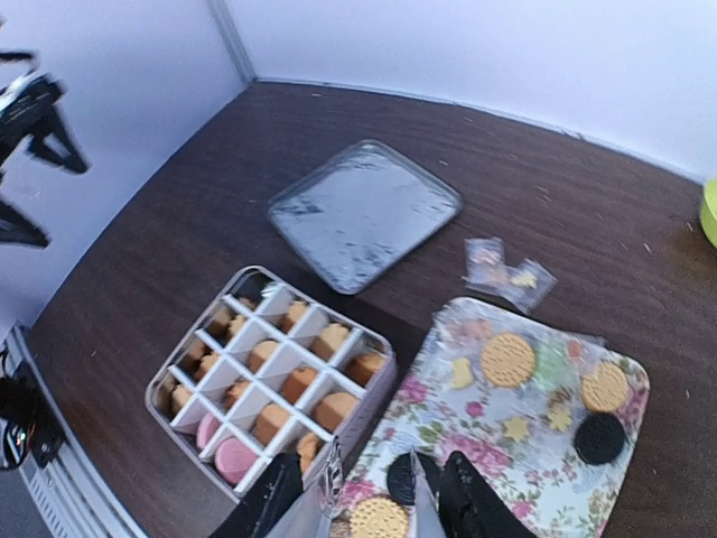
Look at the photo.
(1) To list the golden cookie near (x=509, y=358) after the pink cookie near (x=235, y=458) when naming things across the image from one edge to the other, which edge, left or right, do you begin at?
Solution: left
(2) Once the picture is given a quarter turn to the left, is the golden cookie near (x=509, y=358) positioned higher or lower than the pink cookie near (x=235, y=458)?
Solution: higher
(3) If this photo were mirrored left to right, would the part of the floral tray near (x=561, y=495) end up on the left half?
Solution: yes
